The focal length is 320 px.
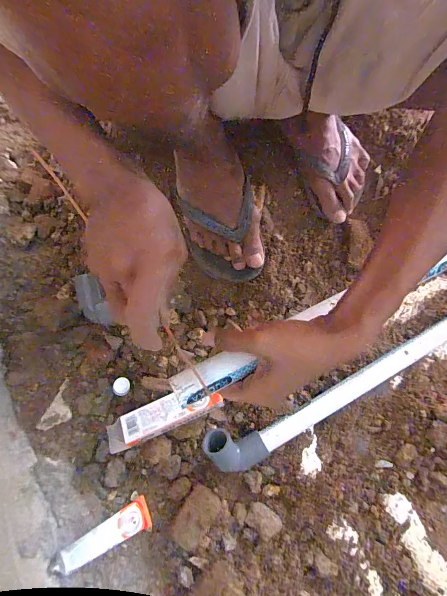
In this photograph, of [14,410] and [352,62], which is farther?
[14,410]

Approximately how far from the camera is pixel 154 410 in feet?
1.479

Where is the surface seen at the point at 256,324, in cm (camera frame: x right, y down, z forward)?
(5.3, 4.2, 51.1)

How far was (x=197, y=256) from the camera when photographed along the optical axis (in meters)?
0.468

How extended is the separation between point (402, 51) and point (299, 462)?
525mm

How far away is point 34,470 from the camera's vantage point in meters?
0.422

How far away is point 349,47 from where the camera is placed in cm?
32.5

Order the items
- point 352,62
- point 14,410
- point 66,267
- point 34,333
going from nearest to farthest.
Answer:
point 352,62
point 14,410
point 34,333
point 66,267

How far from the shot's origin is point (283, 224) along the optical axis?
19.80 inches

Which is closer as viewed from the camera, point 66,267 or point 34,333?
point 34,333

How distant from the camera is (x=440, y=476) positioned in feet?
1.595

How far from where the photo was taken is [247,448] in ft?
1.528

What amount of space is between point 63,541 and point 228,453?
9.26 inches

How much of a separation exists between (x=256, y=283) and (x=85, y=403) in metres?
0.316

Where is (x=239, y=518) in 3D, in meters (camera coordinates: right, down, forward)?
(0.023, 0.320, 0.461)

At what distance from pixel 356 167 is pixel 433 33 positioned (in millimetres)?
216

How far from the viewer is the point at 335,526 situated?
1.535 feet

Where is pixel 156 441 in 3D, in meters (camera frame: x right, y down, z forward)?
(-0.099, 0.212, 0.469)

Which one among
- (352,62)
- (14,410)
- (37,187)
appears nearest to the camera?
(352,62)

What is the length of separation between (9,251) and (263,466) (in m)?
0.550

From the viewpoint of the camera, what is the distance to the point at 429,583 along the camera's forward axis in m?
0.446

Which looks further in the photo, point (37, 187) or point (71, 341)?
point (37, 187)

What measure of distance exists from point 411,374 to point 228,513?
0.357 m
